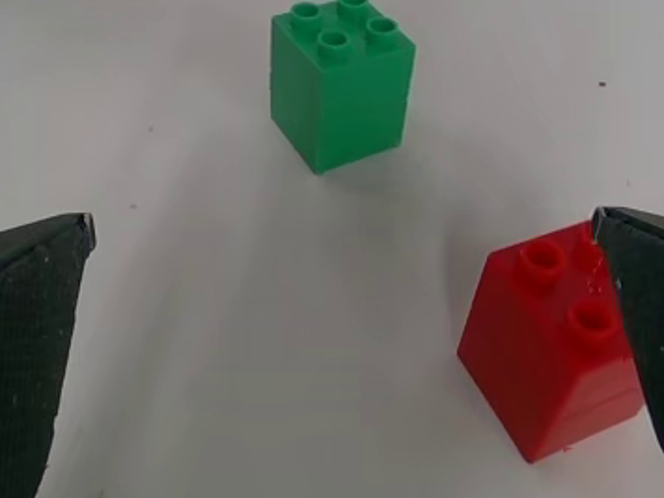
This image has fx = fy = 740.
Q1. Determine whether the surface at column 493, row 200 is positioned farther from the camera than the surface at column 340, row 415.
A1. Yes

Q2. Estimate the distance from the camera to the surface at column 581, row 387. Round it. Answer in a sentence.
A2. I'd say 14 cm.

Q3. Please tell me the depth of the surface at column 360, row 103 as seen from the camera. Round it. Answer in a sentence.
A3. It's roughly 21 cm from the lens.

Q4. From where this photo was taken, how far away is the surface at column 90, row 454? Round it. Answer in a sentence.
A4. The camera is 16 cm from the surface at column 90, row 454.

Q5. Compute the depth of the surface at column 280, row 385 in camera coordinates. Round it. Tell me briefly.
A5. Estimated at 18 cm.

Q6. Checking: how far is the surface at column 581, row 387 from the surface at column 360, row 103? Round it. Tell me briefly.
A6. roughly 10 cm

Q7. How far is the surface at column 429, row 377 from me, looking through this camera? Round it. Tell me briefly.
A7. Looks like 18 cm.

